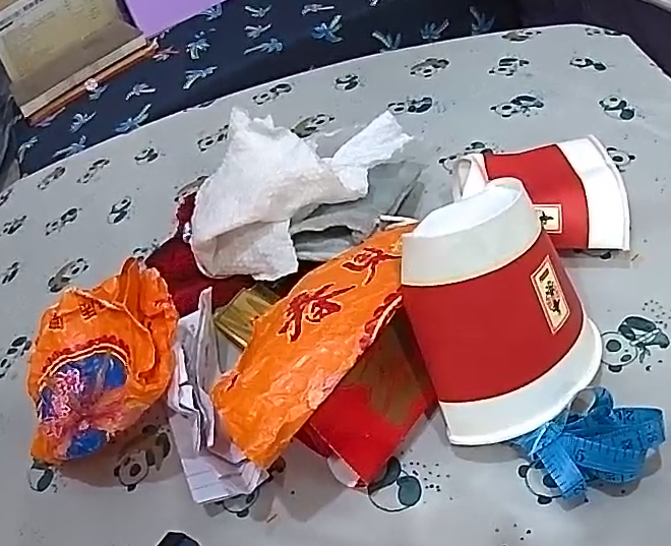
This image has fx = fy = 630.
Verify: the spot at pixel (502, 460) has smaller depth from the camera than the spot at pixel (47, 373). Yes.
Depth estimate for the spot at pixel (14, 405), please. 360 mm.
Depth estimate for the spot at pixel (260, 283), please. 348 mm.
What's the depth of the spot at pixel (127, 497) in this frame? 286 mm.
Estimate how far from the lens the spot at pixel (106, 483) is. 296 mm.
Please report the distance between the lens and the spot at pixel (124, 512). 280 mm.
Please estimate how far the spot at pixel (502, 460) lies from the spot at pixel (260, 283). 168 mm.
